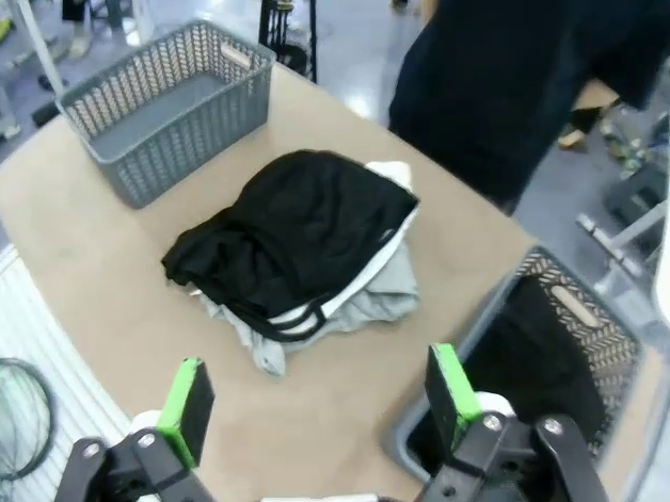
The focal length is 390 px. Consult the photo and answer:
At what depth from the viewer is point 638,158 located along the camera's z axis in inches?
84.21

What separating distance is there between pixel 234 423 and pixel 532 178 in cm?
197.7

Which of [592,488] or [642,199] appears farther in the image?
[642,199]

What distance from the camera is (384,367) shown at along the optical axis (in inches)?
18.32

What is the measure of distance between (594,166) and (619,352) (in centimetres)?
217.1

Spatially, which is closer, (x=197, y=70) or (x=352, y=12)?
(x=197, y=70)

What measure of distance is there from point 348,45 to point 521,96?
199.4cm

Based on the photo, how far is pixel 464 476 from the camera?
0.247 ft

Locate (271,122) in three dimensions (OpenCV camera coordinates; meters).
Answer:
(-0.109, -0.223, 0.640)

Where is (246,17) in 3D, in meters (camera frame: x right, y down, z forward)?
(-0.566, -1.510, 2.142)

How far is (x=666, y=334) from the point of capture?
144.1 centimetres

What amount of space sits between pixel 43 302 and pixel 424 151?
2.697ft

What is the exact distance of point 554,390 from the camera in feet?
1.027

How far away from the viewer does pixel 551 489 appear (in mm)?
74

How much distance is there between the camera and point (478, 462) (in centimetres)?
7.9

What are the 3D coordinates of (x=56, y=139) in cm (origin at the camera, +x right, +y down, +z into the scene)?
(-53.0, -21.7, 58.0)

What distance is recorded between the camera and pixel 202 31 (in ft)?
1.981

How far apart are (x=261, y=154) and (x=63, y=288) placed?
371 mm

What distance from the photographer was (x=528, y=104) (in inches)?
21.90

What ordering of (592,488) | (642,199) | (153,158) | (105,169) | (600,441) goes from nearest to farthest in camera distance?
(592,488)
(600,441)
(105,169)
(153,158)
(642,199)

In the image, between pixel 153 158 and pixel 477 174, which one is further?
pixel 477 174

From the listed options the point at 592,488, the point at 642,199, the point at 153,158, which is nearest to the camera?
the point at 592,488

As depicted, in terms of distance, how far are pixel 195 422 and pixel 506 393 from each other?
1.075ft
